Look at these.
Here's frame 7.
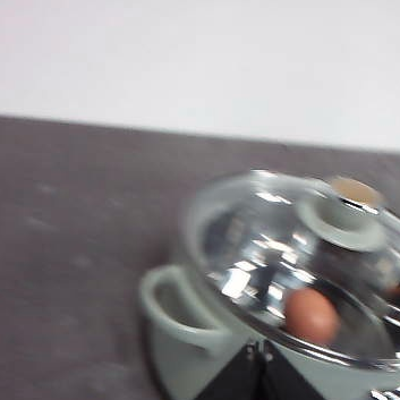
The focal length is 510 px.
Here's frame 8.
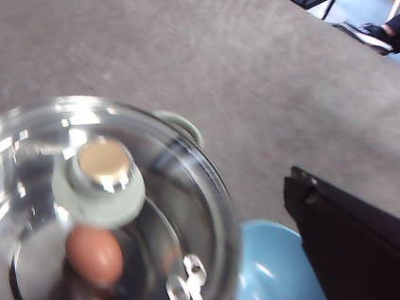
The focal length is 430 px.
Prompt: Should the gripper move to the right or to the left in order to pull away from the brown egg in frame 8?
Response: right

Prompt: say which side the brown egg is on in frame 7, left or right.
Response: right

